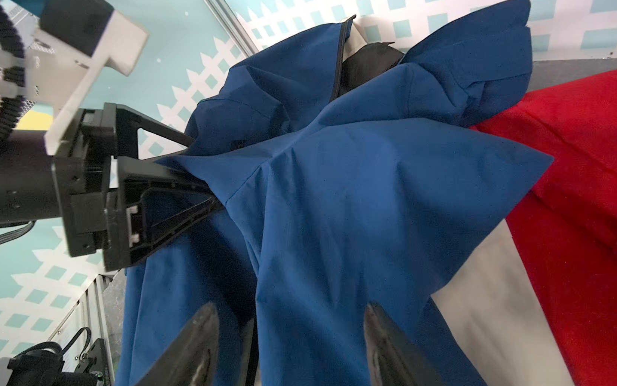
> Checking: how far is the surface at (502, 91) from the surface at (277, 164) (cm)? Digits only.
24.5
> Checking: how far is the surface at (413, 31) from the surface at (491, 305) (cm)? Digits only.
42.7
> Checking: how far is the surface at (573, 100) from the surface at (172, 43) (cm)? Digits only.
76.0
> Guess how far the surface at (172, 43) is from the lens. Report lengths in cm. Digits only.
61.3
> Which is nearer to us in this shot, the surface at (277, 164) or the surface at (413, 31)?
surface at (277, 164)
> Please report the distance between the lens and the surface at (490, 54). Report lengths in cm. Digits only.
25.2
